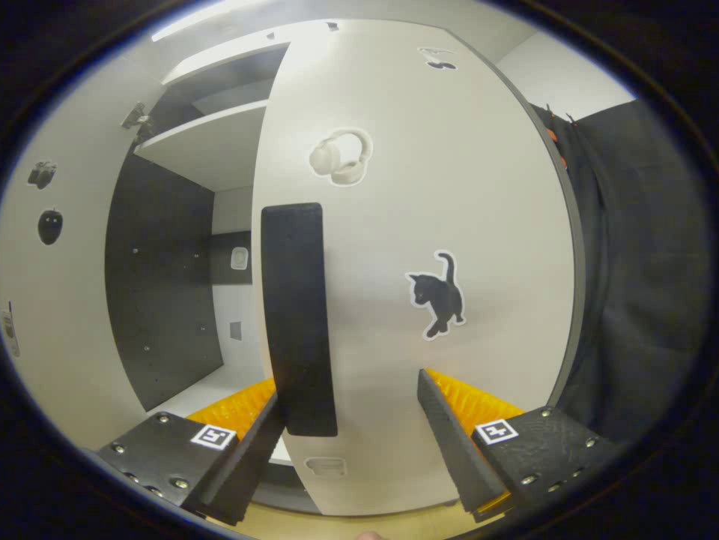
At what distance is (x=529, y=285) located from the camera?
144 millimetres

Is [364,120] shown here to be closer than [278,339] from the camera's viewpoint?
No

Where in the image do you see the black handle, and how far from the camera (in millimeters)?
(298,315), 110 millimeters

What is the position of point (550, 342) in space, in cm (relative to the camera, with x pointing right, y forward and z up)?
(16.0, 14.3, -6.6)

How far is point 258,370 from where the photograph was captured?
398mm

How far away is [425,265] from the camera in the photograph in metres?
0.143

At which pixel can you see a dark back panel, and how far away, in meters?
(165, 301), 0.276 meters

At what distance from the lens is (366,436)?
14.0 centimetres

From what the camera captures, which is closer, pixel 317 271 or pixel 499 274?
pixel 317 271

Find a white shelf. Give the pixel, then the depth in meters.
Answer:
(210, 142), 0.246 meters

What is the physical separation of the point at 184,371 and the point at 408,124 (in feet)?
1.562

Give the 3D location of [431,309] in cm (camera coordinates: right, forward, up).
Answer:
(4.5, 14.3, -2.8)

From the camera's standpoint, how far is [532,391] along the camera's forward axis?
142mm

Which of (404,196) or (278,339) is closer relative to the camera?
(278,339)

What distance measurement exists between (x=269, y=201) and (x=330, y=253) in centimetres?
5.7

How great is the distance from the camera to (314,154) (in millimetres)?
143

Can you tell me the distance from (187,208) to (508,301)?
1.592ft

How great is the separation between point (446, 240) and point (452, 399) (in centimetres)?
10.6

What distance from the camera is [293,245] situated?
10.9cm

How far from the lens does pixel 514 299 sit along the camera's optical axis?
0.143 metres
